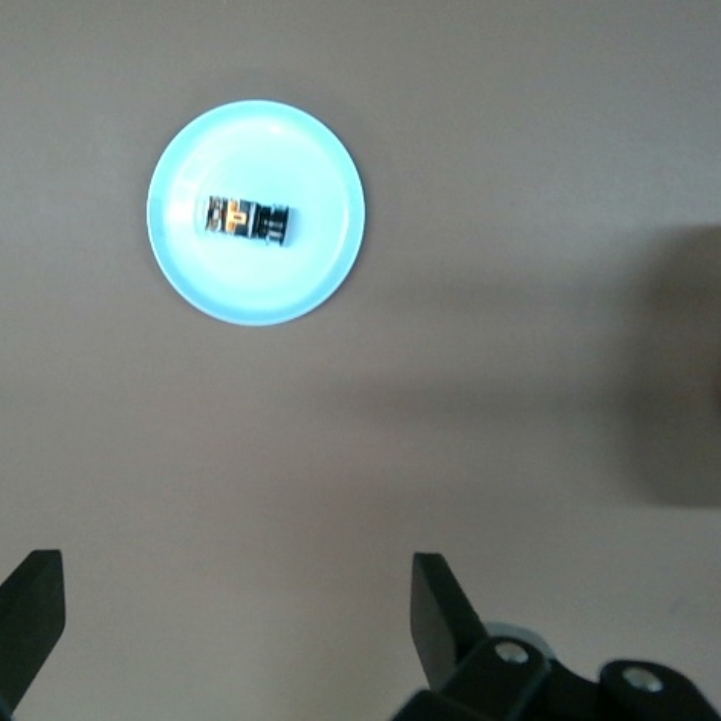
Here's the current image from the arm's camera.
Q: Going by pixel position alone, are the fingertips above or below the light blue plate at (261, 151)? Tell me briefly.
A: The fingertips appear below the light blue plate at (261, 151) in the photo.
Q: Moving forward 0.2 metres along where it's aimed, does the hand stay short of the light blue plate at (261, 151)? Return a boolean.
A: true
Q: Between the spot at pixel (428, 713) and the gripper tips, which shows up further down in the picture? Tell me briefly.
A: The spot at pixel (428, 713) is further down in the picture.
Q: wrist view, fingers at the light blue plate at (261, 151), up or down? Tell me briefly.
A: Up.
